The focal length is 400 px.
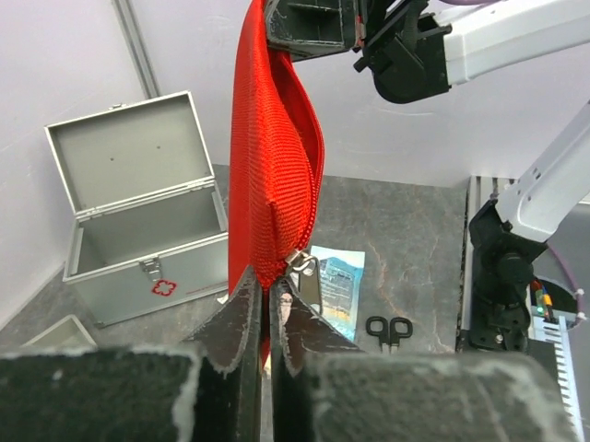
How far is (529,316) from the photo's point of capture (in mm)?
561

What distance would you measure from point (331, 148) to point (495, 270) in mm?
467

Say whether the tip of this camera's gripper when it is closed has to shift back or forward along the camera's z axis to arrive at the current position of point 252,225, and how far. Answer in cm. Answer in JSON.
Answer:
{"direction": "back", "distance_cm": 2.9}

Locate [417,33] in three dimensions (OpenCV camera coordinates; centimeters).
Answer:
(10.6, -16.4, 35.3)

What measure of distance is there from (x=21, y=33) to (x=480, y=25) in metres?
0.713

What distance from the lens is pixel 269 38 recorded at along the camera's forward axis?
0.213 metres

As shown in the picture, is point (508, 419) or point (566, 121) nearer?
point (508, 419)

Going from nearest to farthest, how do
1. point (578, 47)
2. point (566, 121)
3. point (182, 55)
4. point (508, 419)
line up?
point (508, 419)
point (578, 47)
point (566, 121)
point (182, 55)

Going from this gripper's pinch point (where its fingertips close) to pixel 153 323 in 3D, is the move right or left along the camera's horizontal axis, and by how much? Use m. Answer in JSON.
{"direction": "left", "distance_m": 0.216}

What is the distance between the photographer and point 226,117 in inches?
36.74

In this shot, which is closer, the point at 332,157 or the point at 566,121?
the point at 566,121

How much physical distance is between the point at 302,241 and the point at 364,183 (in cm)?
75.5

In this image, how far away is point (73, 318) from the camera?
0.602 meters

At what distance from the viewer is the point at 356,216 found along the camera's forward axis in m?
0.774

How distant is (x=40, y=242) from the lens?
2.372 ft

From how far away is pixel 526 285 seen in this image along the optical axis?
0.550m

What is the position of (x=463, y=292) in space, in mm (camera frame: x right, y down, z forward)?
(253, 108, 615)

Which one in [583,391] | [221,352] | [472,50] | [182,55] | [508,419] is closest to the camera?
[508,419]

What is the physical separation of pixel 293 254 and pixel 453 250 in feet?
2.052

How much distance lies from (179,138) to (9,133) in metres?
0.285

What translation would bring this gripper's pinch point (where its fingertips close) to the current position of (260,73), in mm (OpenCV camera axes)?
(-2, -75, 0)

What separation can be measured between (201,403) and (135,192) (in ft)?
2.439

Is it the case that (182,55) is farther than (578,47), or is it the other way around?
(182,55)

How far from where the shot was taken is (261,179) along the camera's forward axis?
4.58 inches

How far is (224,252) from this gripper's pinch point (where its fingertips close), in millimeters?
472

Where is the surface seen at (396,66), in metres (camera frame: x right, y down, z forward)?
(0.089, -0.136, 0.356)

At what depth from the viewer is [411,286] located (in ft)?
2.078
